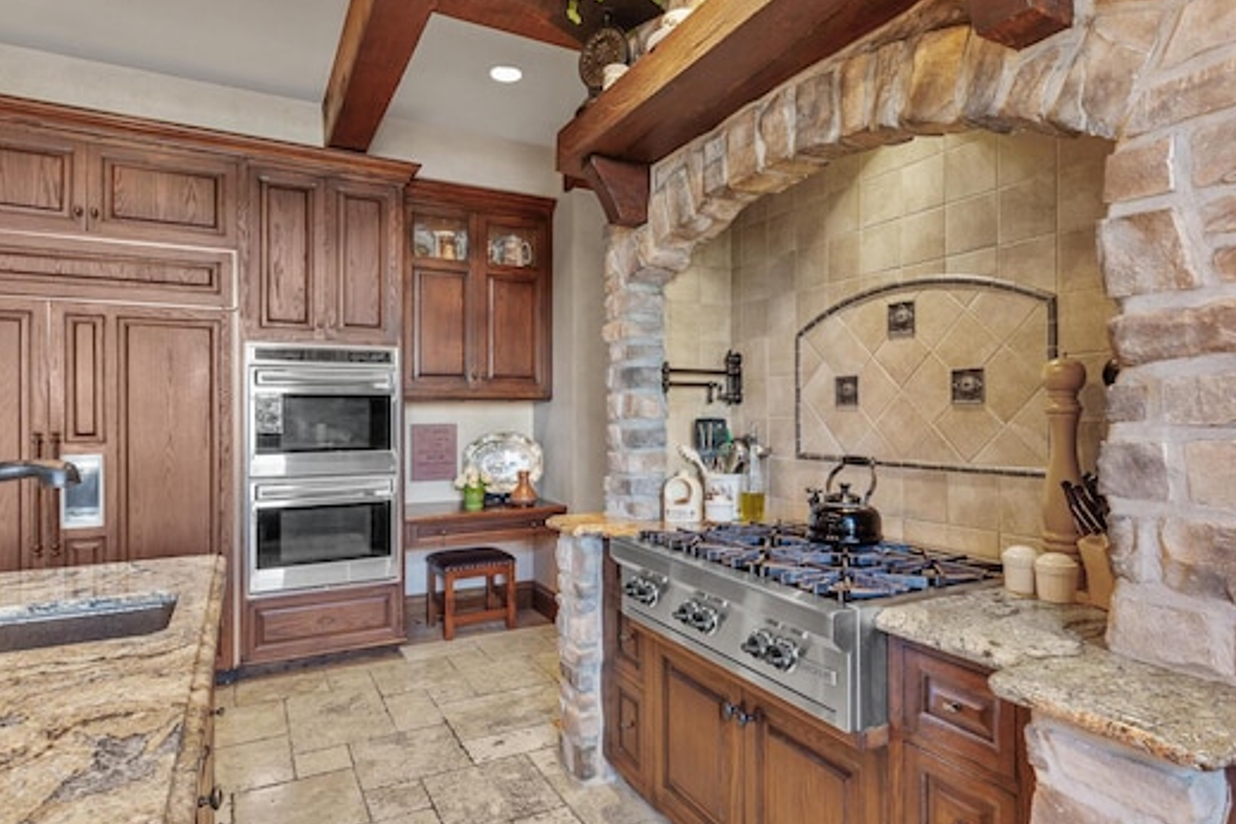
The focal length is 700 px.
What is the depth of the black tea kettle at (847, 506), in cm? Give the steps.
Opposite edges: (845, 455), (845, 548)
Physical size: about 27.8 cm
Size in the image = 548 - 455 = 93 px
Distance = focal length * physical size / size in the image = 700 * 27.8 / 93 = 209.2 cm
